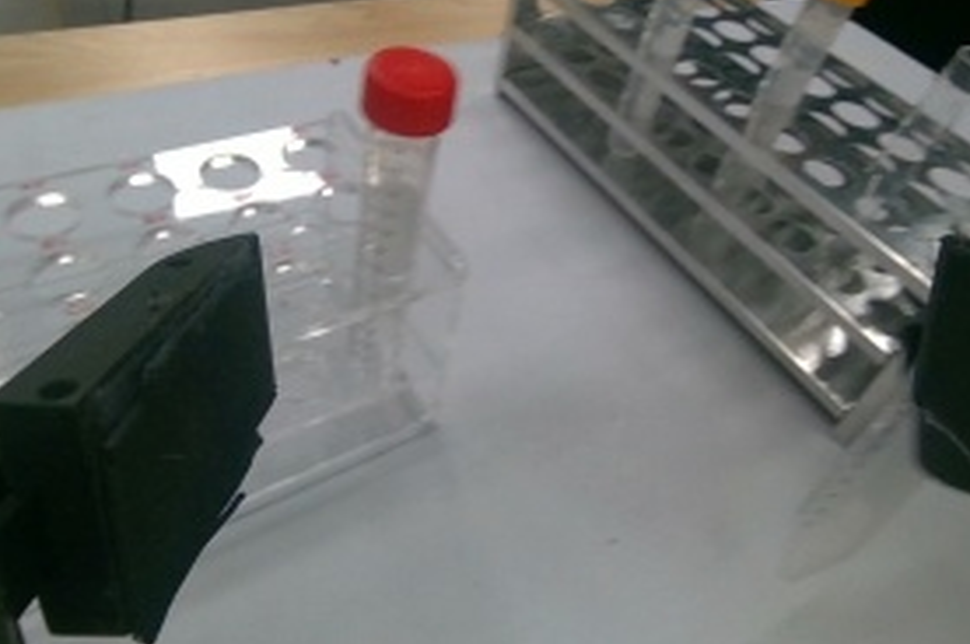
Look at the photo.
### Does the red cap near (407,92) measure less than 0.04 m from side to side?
Yes.

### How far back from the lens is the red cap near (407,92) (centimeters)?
That's 16.0 cm.

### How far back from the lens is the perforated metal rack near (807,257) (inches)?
The camera is 10.8 in from the perforated metal rack near (807,257).

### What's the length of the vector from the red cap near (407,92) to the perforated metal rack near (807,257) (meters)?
roughly 0.174 m

